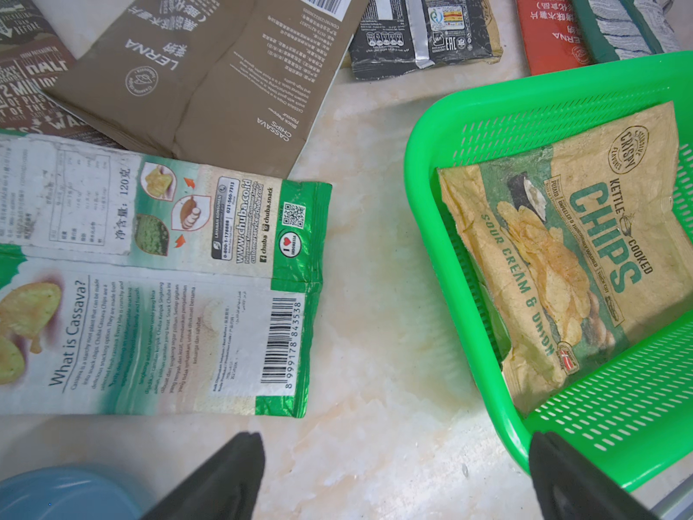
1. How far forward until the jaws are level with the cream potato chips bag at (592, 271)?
18.7cm
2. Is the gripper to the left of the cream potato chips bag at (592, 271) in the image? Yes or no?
yes
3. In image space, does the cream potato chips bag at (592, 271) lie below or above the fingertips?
above
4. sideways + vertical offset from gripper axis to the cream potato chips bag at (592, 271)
right by 19.9cm, down by 3.8cm
